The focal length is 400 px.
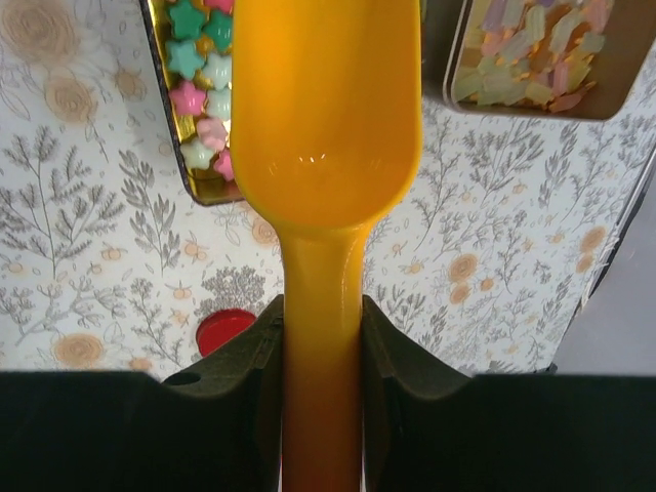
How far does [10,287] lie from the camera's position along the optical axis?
312 millimetres

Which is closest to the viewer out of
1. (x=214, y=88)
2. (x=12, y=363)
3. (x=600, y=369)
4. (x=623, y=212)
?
(x=214, y=88)

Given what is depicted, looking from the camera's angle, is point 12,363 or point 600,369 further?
point 600,369

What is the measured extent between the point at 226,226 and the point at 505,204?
30.0cm

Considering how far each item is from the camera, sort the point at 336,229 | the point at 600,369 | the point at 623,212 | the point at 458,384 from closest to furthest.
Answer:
the point at 458,384 < the point at 336,229 < the point at 623,212 < the point at 600,369

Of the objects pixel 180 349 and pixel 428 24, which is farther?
pixel 180 349

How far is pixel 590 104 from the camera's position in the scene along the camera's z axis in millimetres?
367

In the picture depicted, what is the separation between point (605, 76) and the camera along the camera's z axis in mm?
358

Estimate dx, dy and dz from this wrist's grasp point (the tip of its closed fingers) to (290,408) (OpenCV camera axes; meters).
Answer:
(-0.009, 0.022, -0.044)

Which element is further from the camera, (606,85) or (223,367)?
(606,85)

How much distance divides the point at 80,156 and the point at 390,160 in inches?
10.54

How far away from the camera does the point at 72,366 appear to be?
367mm

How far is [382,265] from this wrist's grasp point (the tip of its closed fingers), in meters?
0.285

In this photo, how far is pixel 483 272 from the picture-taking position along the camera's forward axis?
487 millimetres

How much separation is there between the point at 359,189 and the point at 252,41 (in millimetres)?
41

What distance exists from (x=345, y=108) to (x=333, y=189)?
1.9 cm

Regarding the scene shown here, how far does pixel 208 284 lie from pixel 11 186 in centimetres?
16.3

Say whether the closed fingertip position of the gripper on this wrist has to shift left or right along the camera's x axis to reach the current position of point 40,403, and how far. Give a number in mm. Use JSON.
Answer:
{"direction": "left", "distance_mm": 22}

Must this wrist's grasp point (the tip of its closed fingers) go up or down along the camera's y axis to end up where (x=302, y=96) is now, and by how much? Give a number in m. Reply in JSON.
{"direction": "up", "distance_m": 0.055}

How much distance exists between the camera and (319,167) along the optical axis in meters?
0.098

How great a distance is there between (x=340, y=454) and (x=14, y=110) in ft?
0.954

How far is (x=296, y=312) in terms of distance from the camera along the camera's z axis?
0.344ft

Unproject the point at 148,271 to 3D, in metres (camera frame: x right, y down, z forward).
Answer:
(-0.154, 0.017, 0.343)

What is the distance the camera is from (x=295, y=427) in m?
0.104

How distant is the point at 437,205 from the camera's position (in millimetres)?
409

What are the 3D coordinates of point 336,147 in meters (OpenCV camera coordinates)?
(0.002, -0.025, 0.097)

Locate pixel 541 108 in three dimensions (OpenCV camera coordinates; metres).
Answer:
(0.200, -0.133, 0.373)
